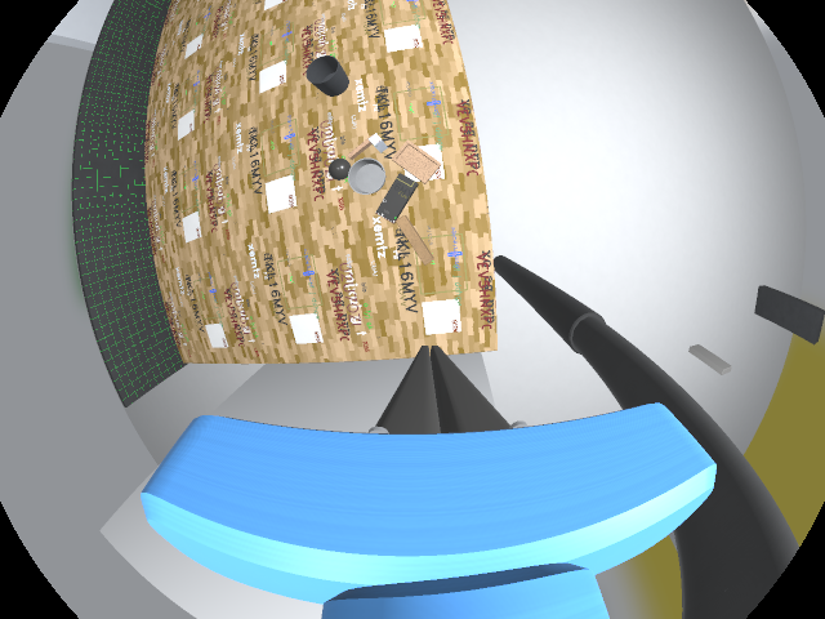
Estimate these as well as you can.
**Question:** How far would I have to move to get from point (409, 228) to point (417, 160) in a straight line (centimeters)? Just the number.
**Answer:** 12.4

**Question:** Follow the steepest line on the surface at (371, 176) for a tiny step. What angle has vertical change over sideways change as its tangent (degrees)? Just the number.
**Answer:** 0

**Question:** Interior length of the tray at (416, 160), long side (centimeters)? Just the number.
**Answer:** 6.1

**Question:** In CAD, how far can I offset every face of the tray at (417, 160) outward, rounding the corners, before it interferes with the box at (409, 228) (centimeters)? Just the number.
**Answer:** 6.4

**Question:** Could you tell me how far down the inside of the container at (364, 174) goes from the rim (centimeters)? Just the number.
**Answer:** 2.4

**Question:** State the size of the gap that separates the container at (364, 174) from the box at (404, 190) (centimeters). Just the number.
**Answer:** 1.3

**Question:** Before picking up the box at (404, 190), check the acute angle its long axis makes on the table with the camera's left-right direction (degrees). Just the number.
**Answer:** 58

